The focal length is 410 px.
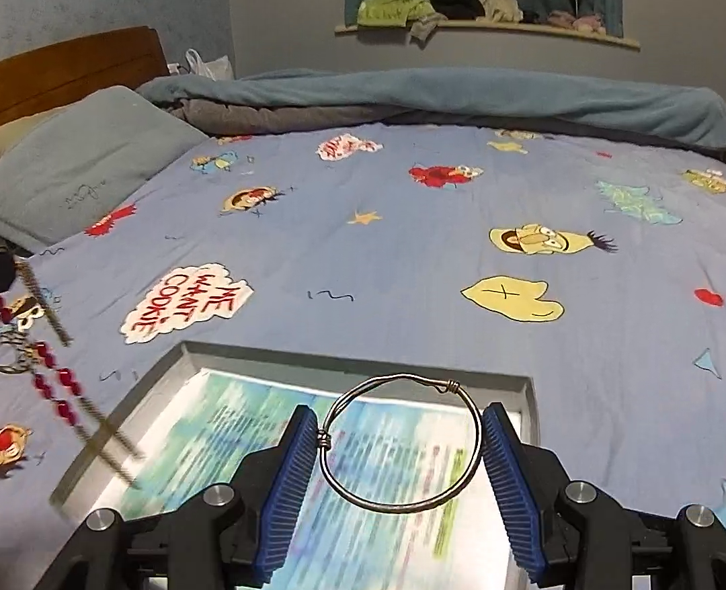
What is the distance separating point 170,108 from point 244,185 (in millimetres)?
727

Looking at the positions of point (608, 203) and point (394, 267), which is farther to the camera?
point (608, 203)

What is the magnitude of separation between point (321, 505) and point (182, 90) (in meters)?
1.385

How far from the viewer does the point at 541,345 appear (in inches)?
12.50

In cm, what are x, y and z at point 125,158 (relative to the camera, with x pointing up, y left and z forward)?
(35.1, 61.1, 89.2)

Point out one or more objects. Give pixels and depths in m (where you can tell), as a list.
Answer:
- silver wire bangle (400, 442)
- necklace (39, 367)
- bedspread (435, 279): 0.426 m

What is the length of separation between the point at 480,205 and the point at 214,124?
3.099ft

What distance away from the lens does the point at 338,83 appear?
1.067 metres

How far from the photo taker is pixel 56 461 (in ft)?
0.890

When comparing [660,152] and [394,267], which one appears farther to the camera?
[660,152]

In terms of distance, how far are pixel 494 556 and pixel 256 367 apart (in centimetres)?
22.7

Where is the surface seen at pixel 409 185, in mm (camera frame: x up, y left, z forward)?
(182, -76, 667)

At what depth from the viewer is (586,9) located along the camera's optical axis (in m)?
1.771

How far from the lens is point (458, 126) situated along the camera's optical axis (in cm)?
100.4

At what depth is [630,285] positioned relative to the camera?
14.49 inches

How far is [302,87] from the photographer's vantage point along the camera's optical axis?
1095 mm

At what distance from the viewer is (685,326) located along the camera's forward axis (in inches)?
11.94

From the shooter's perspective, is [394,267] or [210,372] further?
[394,267]
